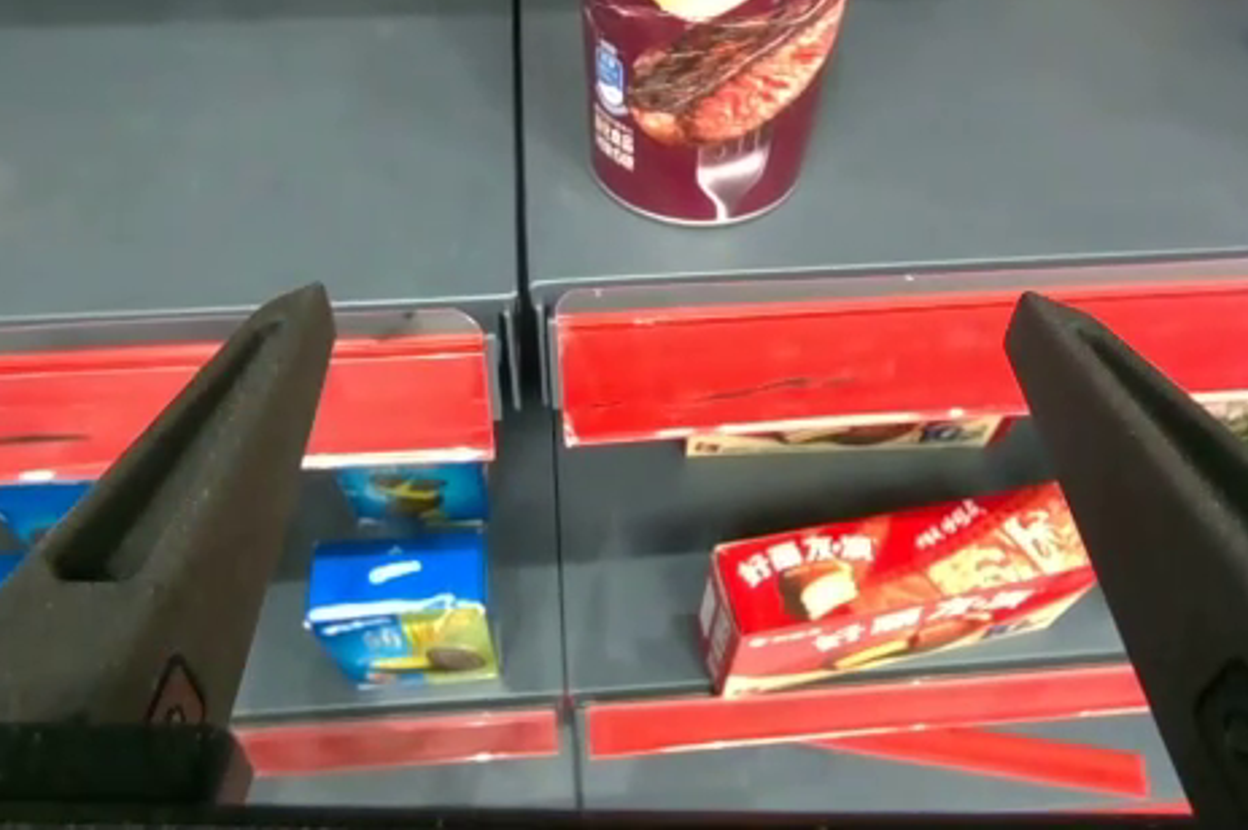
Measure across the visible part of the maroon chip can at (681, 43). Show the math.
Physical size ~ 6.0 cm
Edges: (586, 43), (834, 43)
Size in the image = 834 - 586 = 248 px
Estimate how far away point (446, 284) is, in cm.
23.9
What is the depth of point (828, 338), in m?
0.23
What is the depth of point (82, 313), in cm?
23.7
